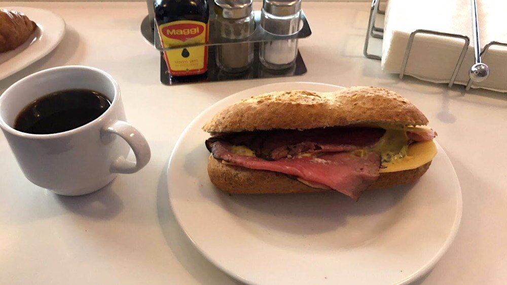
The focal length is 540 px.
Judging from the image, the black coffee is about 0.072 metres long.
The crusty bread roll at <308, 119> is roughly 0.077 metres across.
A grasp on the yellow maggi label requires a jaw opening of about 0.052 metres.
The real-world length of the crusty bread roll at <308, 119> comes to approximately 0.161 metres.
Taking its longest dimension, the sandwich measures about 0.175 metres.
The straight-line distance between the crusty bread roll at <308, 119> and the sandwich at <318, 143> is 0.028 metres.
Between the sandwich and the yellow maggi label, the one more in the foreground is the sandwich.
